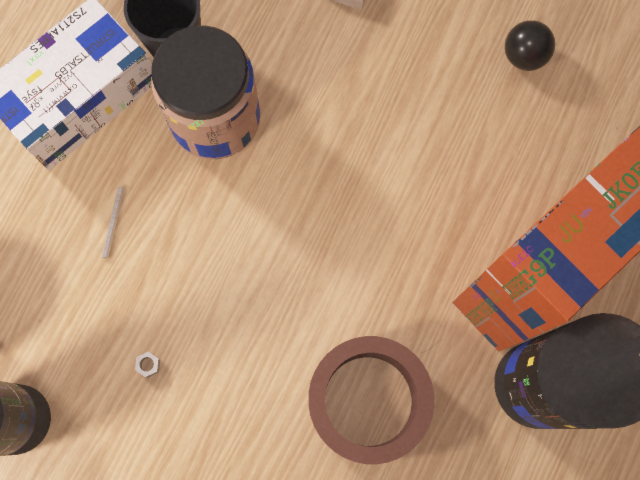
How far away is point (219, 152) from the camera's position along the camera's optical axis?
0.77 m

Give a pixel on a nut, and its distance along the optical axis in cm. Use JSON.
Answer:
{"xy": [142, 359], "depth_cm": 74.5}

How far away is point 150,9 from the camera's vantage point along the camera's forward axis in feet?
2.55

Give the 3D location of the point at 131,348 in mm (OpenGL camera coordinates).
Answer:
(-167, -96, -754)

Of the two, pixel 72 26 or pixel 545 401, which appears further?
pixel 72 26

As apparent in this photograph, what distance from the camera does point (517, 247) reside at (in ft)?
1.82

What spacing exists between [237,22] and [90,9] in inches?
5.53

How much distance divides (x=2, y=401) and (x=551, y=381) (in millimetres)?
396

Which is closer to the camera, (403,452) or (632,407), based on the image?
(632,407)

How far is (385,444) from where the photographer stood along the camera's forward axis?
2.282 feet

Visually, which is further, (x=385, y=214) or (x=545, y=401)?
(x=385, y=214)

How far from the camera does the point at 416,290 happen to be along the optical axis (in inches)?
30.16

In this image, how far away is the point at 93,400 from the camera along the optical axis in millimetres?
744

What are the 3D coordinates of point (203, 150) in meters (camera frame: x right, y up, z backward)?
(-0.104, 0.080, -0.762)

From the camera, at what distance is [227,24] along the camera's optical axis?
0.82 m

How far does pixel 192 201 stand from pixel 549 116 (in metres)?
0.34

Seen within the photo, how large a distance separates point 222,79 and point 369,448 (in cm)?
32.1

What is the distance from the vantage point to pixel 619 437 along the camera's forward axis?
0.74 meters
